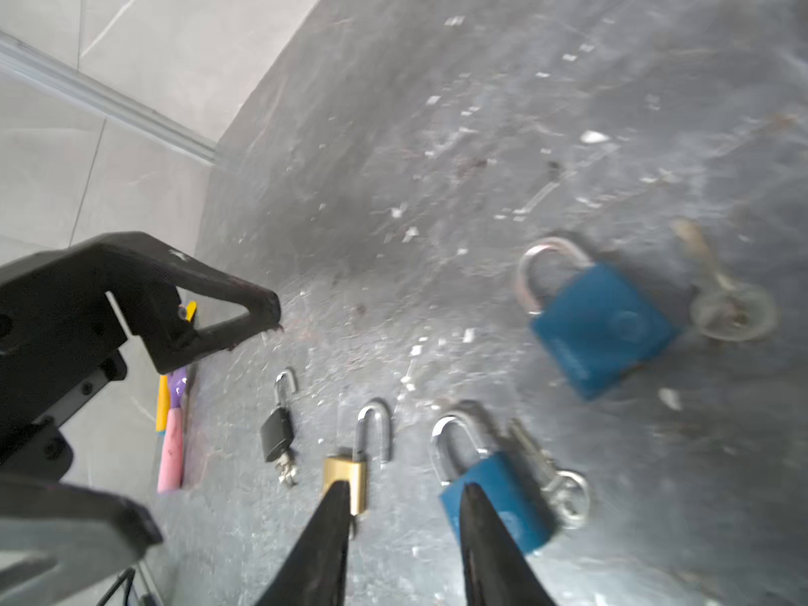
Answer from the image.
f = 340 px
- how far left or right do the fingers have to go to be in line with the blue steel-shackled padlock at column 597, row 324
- 0.070 m right
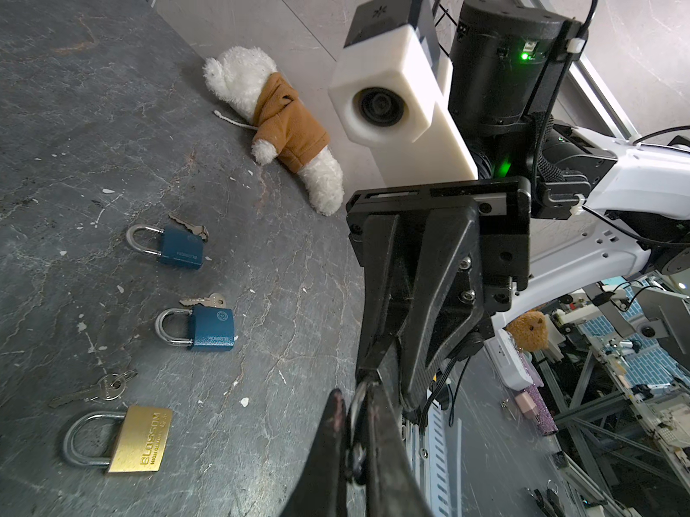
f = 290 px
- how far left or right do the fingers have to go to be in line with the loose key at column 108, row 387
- 0.167 m left
